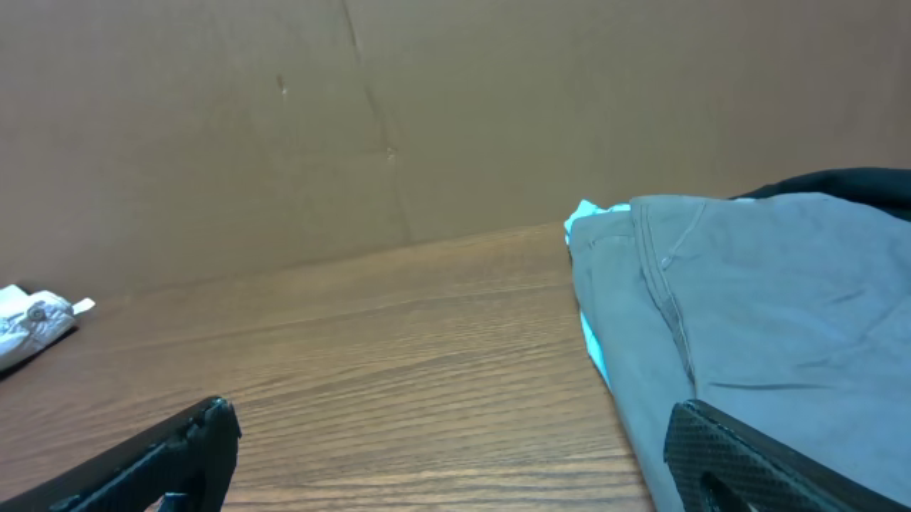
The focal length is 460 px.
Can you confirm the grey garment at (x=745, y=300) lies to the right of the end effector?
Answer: Yep
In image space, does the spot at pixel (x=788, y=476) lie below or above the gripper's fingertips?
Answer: The spot at pixel (x=788, y=476) appears below the gripper's fingertips in the image.
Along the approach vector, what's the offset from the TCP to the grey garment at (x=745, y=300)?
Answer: About 7.9 inches, forward only.
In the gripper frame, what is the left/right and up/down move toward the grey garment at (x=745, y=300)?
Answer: It's 7.9 inches right and 3.5 inches down.
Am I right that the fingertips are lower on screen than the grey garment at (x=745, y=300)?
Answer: Yep.
